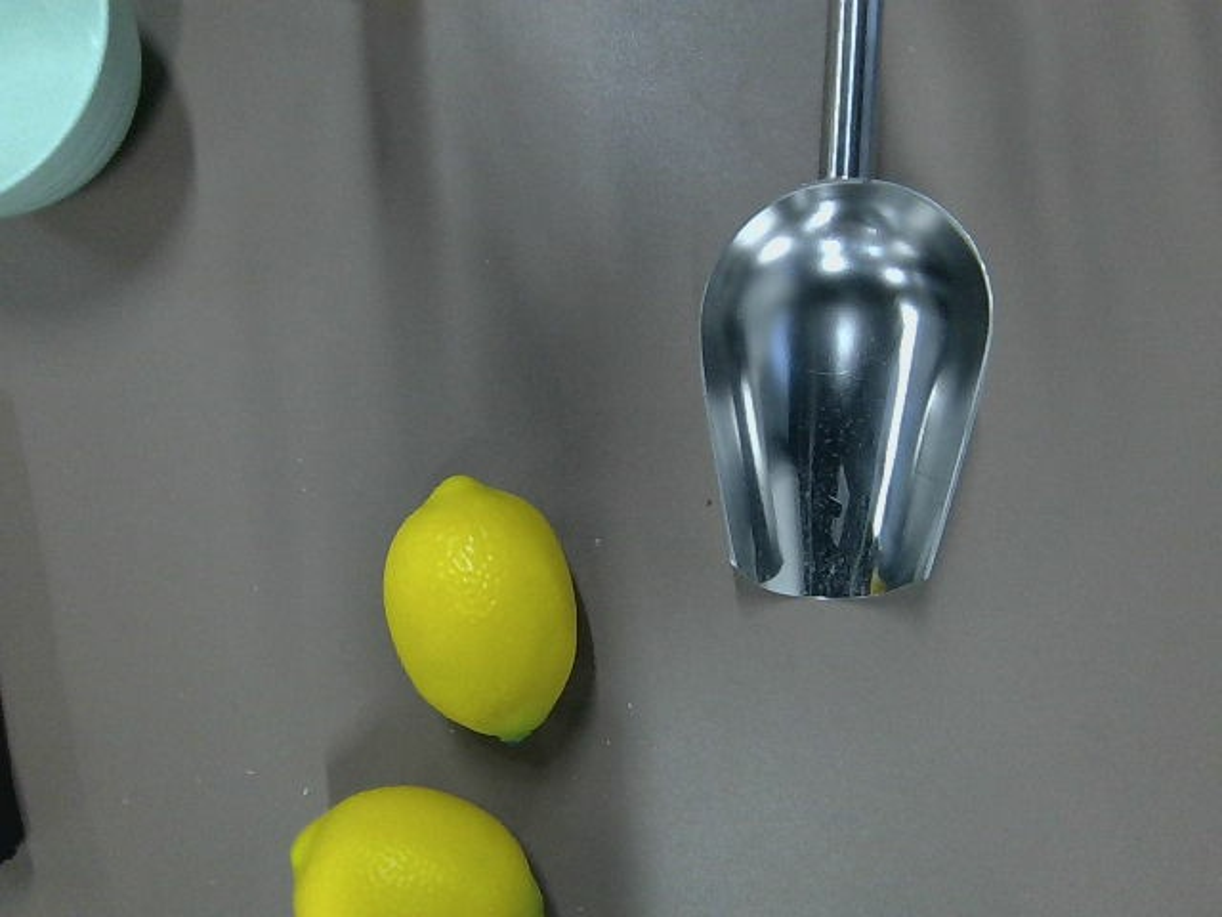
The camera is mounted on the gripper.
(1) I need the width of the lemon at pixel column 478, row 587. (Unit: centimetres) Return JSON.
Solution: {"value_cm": 7.2}
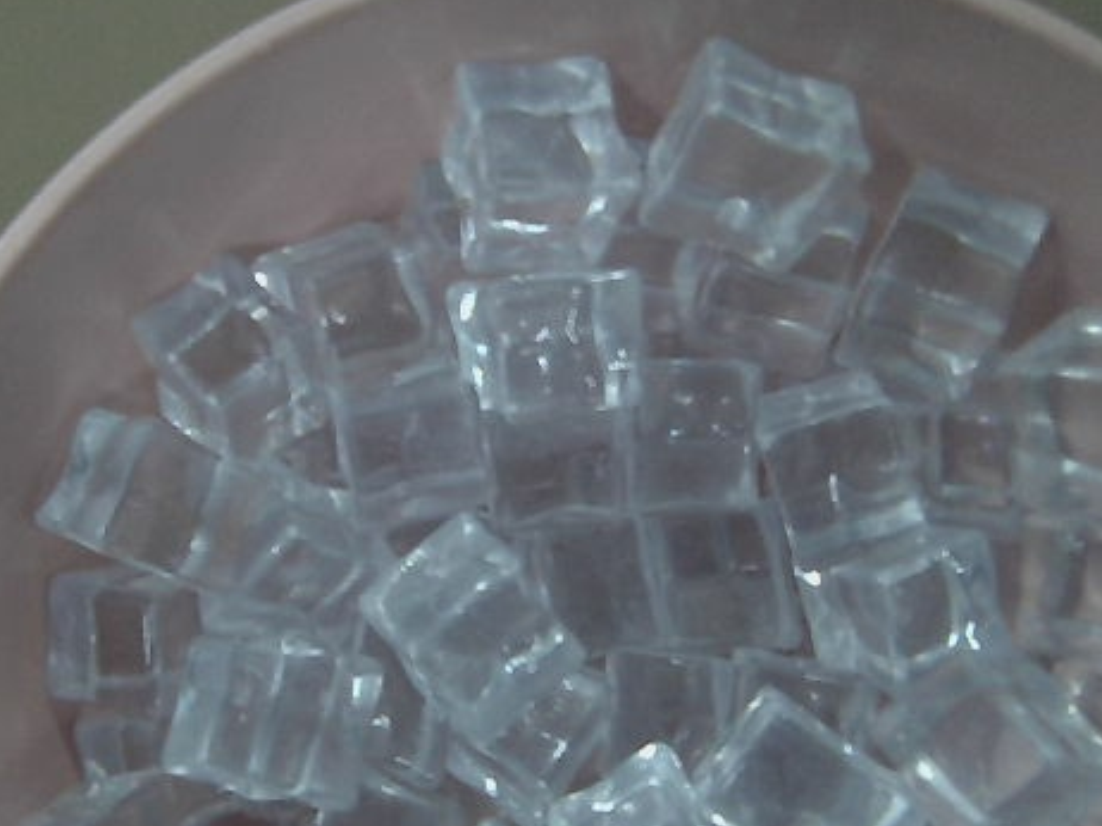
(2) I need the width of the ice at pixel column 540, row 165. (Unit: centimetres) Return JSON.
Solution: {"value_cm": 2.8}
